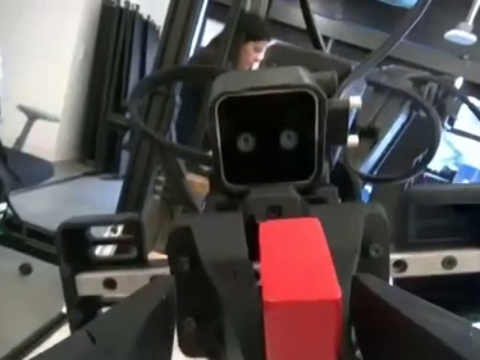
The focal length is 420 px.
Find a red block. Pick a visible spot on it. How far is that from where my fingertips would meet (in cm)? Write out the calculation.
Where the fingertips would meet: at (274, 296), depth ≈ 10.9 cm
Red block: at (301, 285), depth ≈ 9.0 cm
Forward = object depth - fingertip depth = 9.0 - 10.9 = -1.9 cm
Right of the fingertips ≈ 0.4 cm
Down from the fingertips ≈ -0.6 cm
Straight-line distance = sqrt(forward^2 + right^2 + down^2) = sqrt((-1.9)^2 + 0.4^2 + (-0.6)^2) = 2.0 cm
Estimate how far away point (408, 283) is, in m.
0.186
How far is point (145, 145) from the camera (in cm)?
58.5
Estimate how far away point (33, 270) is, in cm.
226.8
